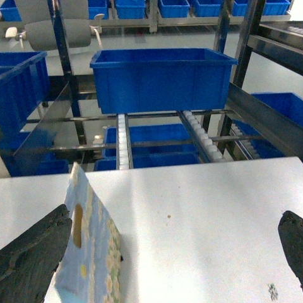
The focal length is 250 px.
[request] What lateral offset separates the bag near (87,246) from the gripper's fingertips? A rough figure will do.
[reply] left: 7cm
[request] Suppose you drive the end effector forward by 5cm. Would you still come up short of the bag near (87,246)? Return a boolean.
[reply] true
